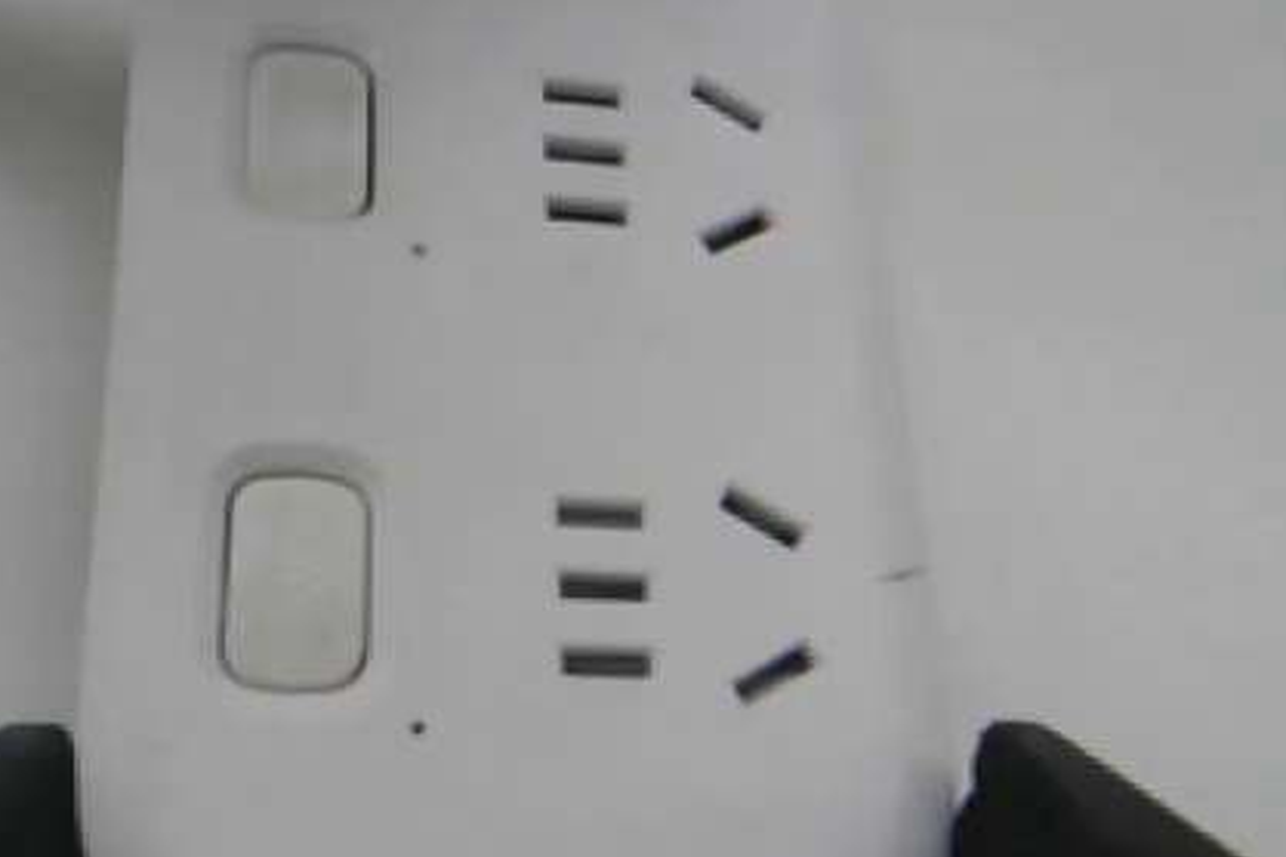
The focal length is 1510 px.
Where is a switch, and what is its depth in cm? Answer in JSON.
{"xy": [294, 578], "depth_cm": 10.8}
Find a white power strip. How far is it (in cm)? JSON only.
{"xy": [513, 692], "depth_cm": 10.7}
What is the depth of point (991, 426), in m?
0.169
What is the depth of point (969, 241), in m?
0.178
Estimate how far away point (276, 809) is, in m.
0.102
